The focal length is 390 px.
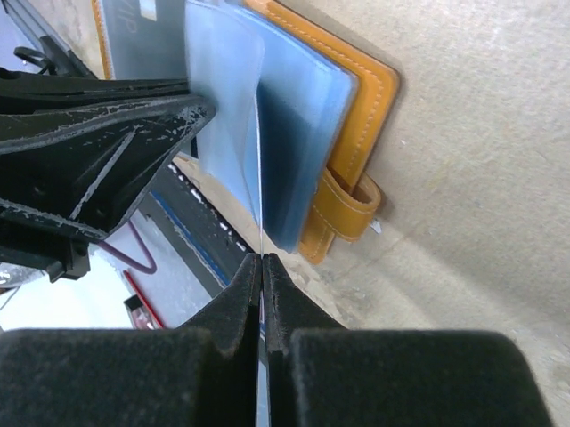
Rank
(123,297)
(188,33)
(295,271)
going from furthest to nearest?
(123,297) > (295,271) > (188,33)

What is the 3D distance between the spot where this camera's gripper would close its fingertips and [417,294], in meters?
0.064

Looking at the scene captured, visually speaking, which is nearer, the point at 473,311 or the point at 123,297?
the point at 473,311

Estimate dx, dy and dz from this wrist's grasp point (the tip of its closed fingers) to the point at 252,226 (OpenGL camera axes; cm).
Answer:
(-1.2, 0.9, -9.6)

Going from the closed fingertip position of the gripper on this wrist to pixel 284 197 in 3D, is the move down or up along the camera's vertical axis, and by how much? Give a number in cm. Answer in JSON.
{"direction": "up", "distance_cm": 2.5}

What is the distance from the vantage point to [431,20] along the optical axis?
0.346 feet

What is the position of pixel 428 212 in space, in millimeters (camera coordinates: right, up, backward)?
(49, 0, -134)

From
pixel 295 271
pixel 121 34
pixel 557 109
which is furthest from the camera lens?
pixel 295 271

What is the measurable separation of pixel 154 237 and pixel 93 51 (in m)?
0.195

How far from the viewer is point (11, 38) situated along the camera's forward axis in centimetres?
57.0

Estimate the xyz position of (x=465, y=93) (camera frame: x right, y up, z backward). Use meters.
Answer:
(0.049, 0.032, -0.107)

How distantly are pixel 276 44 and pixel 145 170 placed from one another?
0.085 m

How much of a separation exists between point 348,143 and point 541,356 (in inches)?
3.62

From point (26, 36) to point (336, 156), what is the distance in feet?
1.867

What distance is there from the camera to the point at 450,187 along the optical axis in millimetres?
124

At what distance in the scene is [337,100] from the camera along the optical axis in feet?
0.408

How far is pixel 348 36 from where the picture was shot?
12.7 cm

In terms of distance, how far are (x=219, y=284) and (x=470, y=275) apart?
22.1cm

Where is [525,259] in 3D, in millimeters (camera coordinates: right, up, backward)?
(70, -13, -115)

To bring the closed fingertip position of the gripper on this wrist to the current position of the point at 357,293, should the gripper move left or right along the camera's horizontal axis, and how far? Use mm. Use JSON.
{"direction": "right", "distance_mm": 44}

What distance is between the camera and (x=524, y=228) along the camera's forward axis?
111 mm

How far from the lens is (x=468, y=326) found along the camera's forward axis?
0.142 meters

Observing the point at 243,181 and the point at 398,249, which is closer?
the point at 398,249

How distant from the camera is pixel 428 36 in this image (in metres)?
0.108

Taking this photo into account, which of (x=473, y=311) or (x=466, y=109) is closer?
(x=466, y=109)

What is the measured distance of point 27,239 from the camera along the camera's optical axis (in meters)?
0.160

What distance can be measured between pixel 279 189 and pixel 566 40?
102 mm
